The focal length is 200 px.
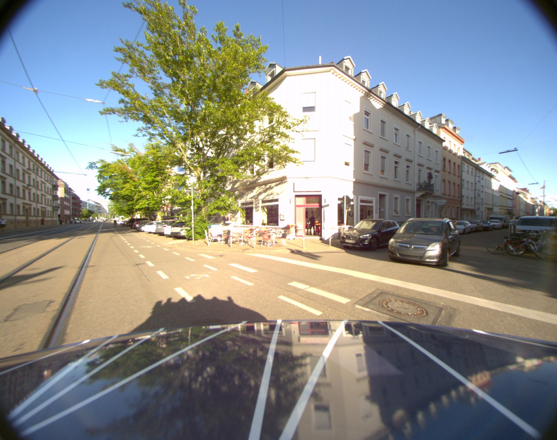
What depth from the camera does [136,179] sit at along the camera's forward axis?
22.9 meters

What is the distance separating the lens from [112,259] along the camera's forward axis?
27.1ft

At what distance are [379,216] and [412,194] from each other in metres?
7.04

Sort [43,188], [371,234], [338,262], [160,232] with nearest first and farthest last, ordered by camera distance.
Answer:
[338,262] < [371,234] < [160,232] < [43,188]

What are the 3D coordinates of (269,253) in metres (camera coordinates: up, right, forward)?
(-1.54, -0.48, 9.56)

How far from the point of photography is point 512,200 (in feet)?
206

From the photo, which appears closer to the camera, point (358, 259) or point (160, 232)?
point (358, 259)

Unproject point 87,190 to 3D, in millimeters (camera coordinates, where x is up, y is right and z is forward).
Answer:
(3832, -23618, 23994)

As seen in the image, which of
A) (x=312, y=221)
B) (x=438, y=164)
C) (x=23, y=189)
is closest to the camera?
(x=312, y=221)

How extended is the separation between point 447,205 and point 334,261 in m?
25.0

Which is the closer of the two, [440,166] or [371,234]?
[371,234]

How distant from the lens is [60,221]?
6277 centimetres

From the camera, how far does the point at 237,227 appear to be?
63.0 ft

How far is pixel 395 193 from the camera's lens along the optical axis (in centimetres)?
1919

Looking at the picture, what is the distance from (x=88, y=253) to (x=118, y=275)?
6077mm

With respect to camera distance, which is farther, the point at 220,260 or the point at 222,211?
the point at 222,211

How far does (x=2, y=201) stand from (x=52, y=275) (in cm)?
4033

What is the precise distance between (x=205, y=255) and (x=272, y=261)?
11.8 feet

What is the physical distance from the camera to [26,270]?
6.59m

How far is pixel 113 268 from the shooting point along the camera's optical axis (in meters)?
6.86

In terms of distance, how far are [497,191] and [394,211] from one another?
2056 inches

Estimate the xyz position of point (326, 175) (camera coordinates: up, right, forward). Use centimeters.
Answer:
(329, 329, 1377)

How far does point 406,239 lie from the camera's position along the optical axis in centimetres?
728
